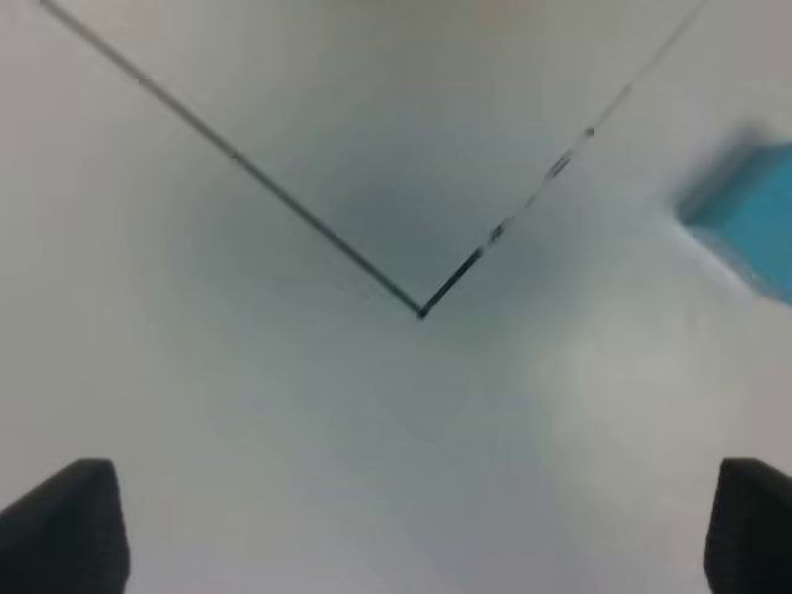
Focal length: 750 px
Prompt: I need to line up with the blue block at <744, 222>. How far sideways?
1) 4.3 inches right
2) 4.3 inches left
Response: 1)

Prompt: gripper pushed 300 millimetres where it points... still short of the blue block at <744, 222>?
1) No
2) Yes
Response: 1)

